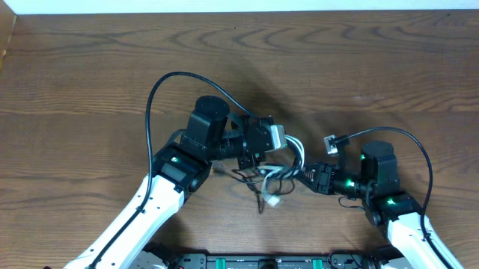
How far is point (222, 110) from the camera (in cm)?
54.6
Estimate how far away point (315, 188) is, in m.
0.72
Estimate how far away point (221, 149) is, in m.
0.60
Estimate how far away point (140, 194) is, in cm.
49.7
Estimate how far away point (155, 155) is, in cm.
55.3
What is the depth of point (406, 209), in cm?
59.6
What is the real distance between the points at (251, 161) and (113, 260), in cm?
28.5
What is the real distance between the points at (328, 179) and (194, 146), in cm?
30.5
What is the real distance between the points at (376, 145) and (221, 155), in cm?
30.2
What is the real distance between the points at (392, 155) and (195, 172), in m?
0.36
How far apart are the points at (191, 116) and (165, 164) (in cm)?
8.7
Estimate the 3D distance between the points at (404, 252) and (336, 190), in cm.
18.4
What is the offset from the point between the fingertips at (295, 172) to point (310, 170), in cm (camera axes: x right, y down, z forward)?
3.5, -0.3, 0.0
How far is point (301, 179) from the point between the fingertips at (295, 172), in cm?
3.9
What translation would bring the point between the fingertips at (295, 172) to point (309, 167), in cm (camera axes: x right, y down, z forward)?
2.4, -1.5, -4.6
